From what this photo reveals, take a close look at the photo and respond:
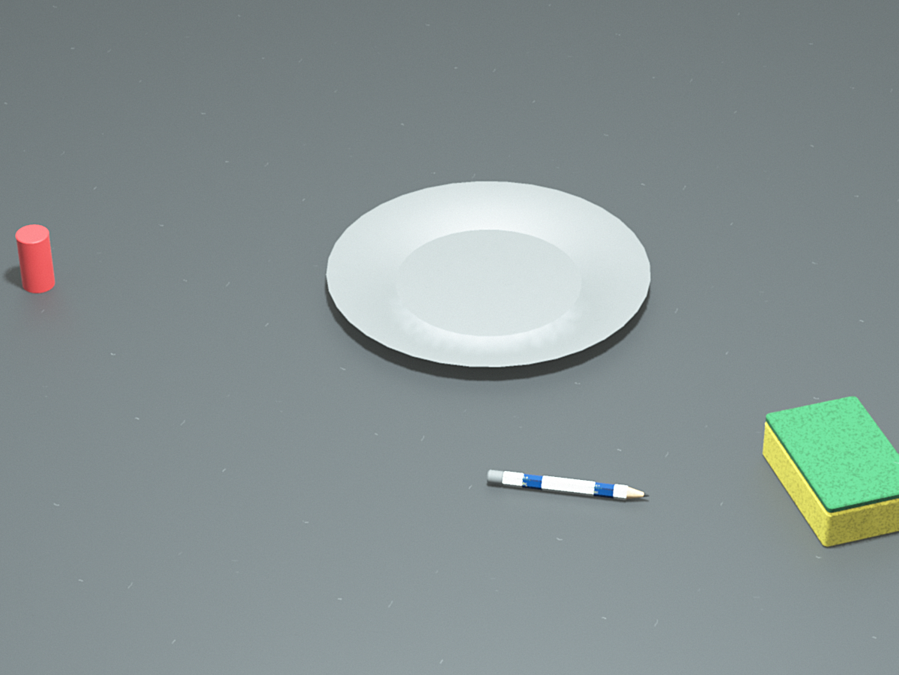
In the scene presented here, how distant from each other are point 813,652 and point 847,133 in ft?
2.22

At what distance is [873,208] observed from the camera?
6.798 ft

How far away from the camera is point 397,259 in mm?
2006

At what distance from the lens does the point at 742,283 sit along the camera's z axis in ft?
6.51

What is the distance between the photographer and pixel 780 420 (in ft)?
5.83

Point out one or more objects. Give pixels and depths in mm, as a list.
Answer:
- sponge (836,469): 1732 mm
- cylinder (35,259): 1960 mm

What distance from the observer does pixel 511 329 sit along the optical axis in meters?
1.93

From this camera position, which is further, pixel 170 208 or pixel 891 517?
pixel 170 208

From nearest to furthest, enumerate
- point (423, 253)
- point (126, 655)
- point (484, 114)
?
point (126, 655) → point (423, 253) → point (484, 114)

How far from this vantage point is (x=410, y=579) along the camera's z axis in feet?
5.57

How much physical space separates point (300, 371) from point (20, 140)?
437 millimetres

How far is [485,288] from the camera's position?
1974 millimetres

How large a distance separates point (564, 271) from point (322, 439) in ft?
0.94

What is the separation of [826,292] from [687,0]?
0.50 metres

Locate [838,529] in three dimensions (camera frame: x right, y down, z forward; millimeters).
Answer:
(276, 136, 1712)

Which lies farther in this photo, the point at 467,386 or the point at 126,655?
the point at 467,386

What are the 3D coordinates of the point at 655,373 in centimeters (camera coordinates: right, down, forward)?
(16.0, 2.8, 188.7)

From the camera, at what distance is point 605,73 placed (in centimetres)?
226.0
